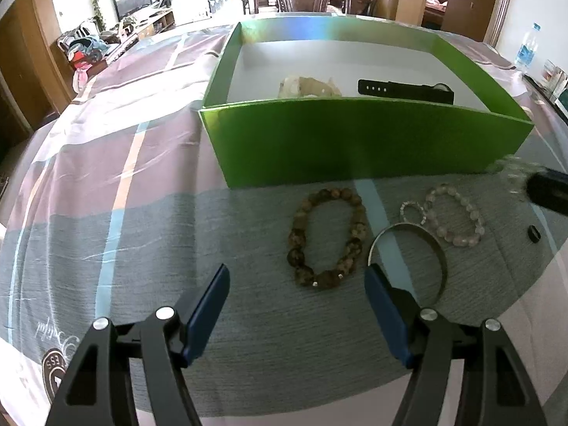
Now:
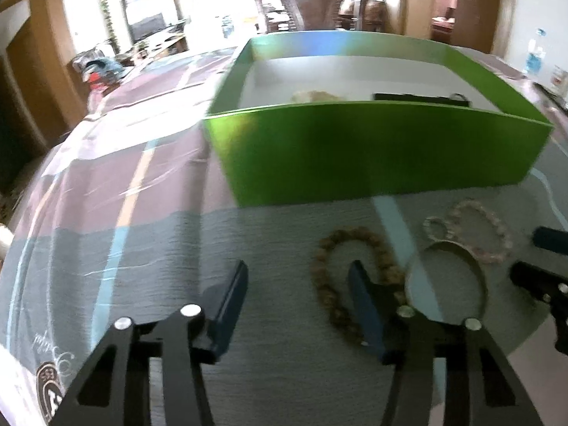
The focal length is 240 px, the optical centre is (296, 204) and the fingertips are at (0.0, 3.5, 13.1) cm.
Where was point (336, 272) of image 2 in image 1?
[319, 248]
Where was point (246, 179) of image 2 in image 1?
[237, 164]
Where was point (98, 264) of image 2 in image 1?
[96, 248]
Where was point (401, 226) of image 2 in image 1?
[379, 208]
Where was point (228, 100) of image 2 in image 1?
[220, 89]
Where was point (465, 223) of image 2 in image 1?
[439, 208]
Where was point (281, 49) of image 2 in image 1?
[270, 34]
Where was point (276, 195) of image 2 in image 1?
[265, 178]
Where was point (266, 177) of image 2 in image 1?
[256, 162]
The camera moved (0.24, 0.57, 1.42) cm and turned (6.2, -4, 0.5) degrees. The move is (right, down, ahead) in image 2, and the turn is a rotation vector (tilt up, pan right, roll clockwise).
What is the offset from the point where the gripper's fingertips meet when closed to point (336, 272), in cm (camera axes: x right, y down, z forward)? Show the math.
Match in image 1: (319, 248)
Lens distortion: small
Corrected for the turn = (319, 248) rotated by (-6.2, 4, -0.5) degrees = (337, 276)
Shift in y = 276 - 272 = 4 px, too small to triangulate
Estimated depth: about 13.1 cm
Right of the camera = (x - centre x) * depth / focal length = (336 - 296) * 13.1 / 240 = 2.2 cm
Down from the camera = (y - centre y) * depth / focal length = (272 - 204) * 13.1 / 240 = 3.7 cm
From the fingertips = (right, down, depth) - fingertips = (2.2, 3.7, 13.1) - (0.0, 3.5, 13.1) = (2.2, 0.2, 0.0) cm
Between the fingers? maybe
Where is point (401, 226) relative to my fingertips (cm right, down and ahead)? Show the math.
Match in image 1: (379, 208)
Lens distortion: small
Corrected for the turn = (379, 208) rotated by (-6.2, 4, -0.5) degrees = (399, 234)
Shift in y = 234 - 226 = 8 px, too small to triangulate
Estimated depth: about 14.7 cm
Right of the camera: about 7.0 cm
Down from the camera: about 1.4 cm
From the fingertips = (right, down, depth) - fingertips = (7.0, 1.4, 14.7) - (0.0, 3.5, 13.1) = (7.0, -2.1, 1.6) cm
Between the fingers? no
